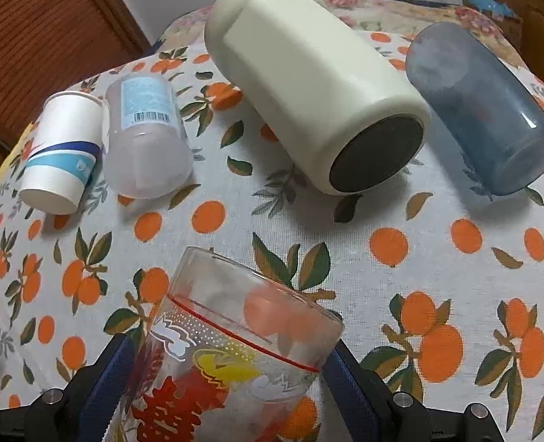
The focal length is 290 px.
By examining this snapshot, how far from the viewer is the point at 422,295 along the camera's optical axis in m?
0.123

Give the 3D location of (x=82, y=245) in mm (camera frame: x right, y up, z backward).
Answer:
(-132, -14, -172)

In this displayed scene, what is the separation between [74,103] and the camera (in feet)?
0.564

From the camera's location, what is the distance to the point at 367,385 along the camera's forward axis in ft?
0.260

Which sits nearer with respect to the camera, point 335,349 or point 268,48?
point 335,349

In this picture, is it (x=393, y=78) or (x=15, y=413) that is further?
(x=393, y=78)

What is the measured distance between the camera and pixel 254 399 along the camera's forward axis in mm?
68

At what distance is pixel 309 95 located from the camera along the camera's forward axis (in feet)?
0.360

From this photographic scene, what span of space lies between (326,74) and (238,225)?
9.0 centimetres

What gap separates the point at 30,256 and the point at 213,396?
0.218m

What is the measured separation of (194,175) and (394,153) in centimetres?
12.0

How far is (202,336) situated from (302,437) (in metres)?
0.077

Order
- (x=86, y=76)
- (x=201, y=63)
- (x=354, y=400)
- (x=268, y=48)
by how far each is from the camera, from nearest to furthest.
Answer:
(x=354, y=400) < (x=268, y=48) < (x=201, y=63) < (x=86, y=76)

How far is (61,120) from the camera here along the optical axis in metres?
0.165

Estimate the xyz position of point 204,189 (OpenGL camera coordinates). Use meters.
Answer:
(-0.040, 0.020, -0.173)

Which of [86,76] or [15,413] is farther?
[86,76]

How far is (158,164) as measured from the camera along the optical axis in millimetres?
155

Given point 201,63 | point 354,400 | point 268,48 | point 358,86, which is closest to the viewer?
point 354,400

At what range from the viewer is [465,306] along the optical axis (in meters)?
0.116

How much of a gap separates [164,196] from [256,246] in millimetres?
73

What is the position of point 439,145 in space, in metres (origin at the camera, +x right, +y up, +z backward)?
(0.109, 0.052, -0.163)

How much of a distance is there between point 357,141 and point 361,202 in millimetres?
50

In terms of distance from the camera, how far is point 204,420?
6.4 cm
